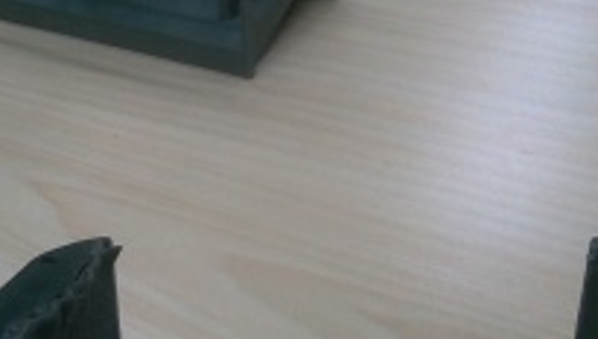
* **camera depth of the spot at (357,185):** 0.23 meters
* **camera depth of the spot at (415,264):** 0.20 meters
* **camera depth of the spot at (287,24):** 0.32 meters
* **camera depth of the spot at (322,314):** 0.18 meters
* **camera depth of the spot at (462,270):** 0.19 meters
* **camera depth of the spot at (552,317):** 0.18 meters
